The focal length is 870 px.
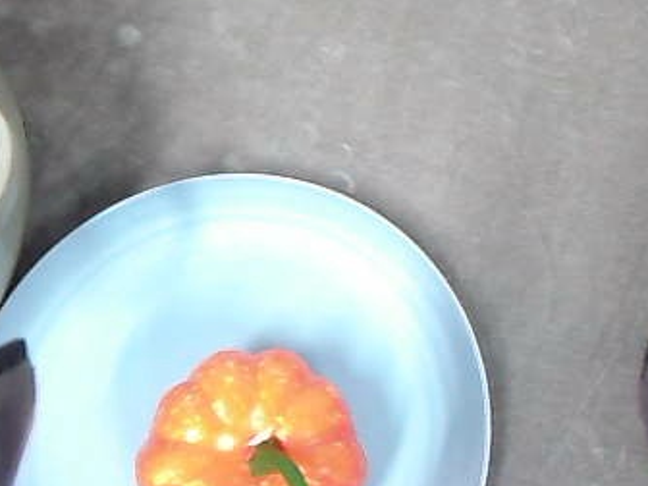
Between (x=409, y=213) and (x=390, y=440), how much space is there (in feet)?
0.332

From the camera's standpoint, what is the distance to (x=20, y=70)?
1.379 feet

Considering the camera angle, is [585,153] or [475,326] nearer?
[475,326]

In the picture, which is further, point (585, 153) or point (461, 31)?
point (461, 31)

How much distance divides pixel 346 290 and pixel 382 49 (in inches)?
5.04

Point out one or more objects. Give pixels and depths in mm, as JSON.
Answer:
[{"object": "plate", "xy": [346, 317], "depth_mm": 370}]

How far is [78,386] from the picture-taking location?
0.361 meters

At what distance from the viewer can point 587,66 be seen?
417 millimetres

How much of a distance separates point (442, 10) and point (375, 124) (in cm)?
7.4

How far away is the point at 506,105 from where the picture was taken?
1.347ft

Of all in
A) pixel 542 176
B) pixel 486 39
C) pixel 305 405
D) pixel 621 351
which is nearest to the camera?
pixel 305 405

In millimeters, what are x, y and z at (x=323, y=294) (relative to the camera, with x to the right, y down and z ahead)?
(0, 22, 374)

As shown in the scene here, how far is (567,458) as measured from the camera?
352 millimetres

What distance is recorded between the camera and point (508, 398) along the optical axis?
36.1 centimetres

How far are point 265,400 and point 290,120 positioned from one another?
15.5cm

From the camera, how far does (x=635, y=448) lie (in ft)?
1.158

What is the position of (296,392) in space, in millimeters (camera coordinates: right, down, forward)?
(-10, 52, 305)

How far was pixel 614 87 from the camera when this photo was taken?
16.25 inches
